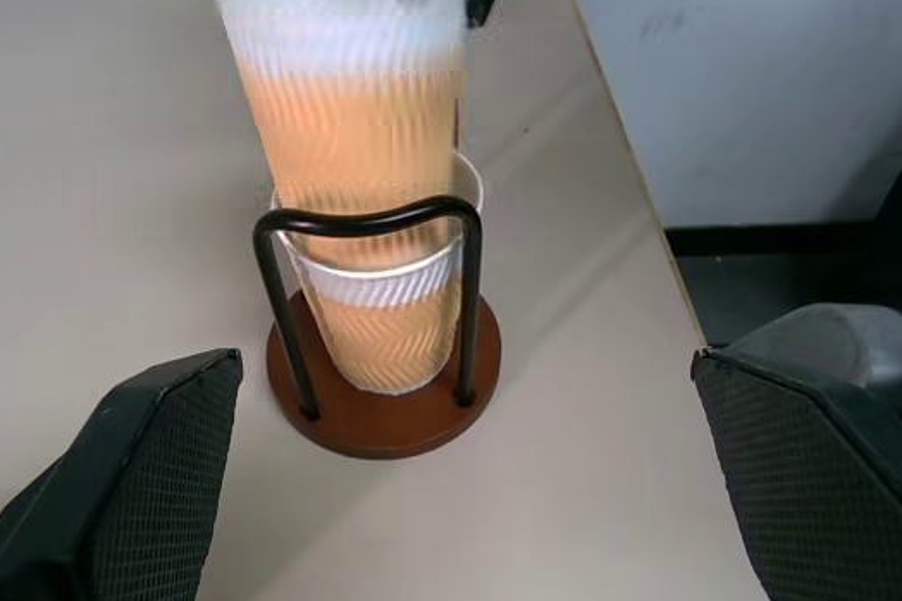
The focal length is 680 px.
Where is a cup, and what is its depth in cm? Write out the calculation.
Position in the image: (386, 322)
Opposite edges: (314, 316), (459, 303)
Span in the image = √((459 - 314)² + (316 - 303)²) = 146 px
Actual span ≈ 5.3 cm
Depth = focal length × actual span / span in the image = 680 × 5.3 / 146 = 24.7 cm
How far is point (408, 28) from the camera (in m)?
0.16
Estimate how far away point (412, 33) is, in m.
0.16
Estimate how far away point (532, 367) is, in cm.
29.5
